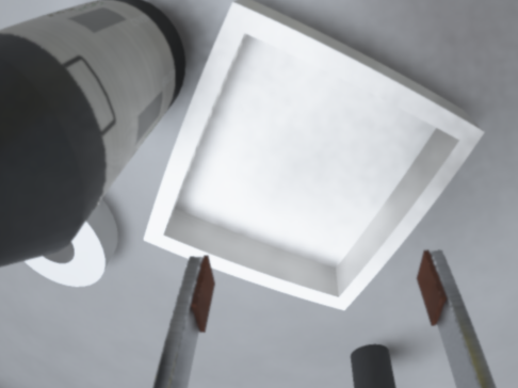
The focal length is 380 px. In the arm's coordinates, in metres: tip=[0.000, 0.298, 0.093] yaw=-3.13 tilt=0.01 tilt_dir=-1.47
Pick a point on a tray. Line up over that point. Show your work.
Tray: at (304, 160)
Where the gripper would land: (311, 178)
Error right in the picture ≈ -0.003 m
Error up in the picture ≈ 0.009 m
Picture right, in the arm's axes = (cos(yaw), sin(yaw)) = (cos(-3.13), sin(-3.13)) = (-1.000, -0.012)
Picture up, in the arm's axes = (-sin(yaw), cos(yaw)) = (0.012, -1.000)
Move = error right × picture right + error up × picture up = -0.003 × (-1.000, -0.012) + 0.009 × (0.012, -1.000) = (0.003, -0.009) m
Target = tip + move = (0.000, 0.298) + (0.003, -0.009) = (0.003, 0.289) m
Distance to move = √(0.003² + (-0.009)²) = 0.009 m
Lined up before the move (within 0.02 m)? 0.009 < 0.02, so yes
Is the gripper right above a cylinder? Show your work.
Cylinder: at (374, 387)
Where the gripper would land: (311, 178)
Error right in the picture ≈ 0.038 m
Error up in the picture ≈ -0.133 m
Picture right, in the arm's axes = (cos(yaw), sin(yaw)) = (cos(-3.13), sin(-3.13)) = (-1.000, -0.012)
Picture up, in the arm's axes = (-sin(yaw), cos(yaw)) = (0.012, -1.000)
Move = error right × picture right + error up × picture up = 0.038 × (-1.000, -0.012) + (-0.133) × (0.012, -1.000) = (-0.040, 0.133) m
Target = tip + move = (0.000, 0.298) + (-0.040, 0.133) = (-0.040, 0.431) m
Distance to move = √((-0.040)² + 0.133²) = 0.139 m
Lined up (within 0.02 m)? 0.139 ≥ 0.02, so no
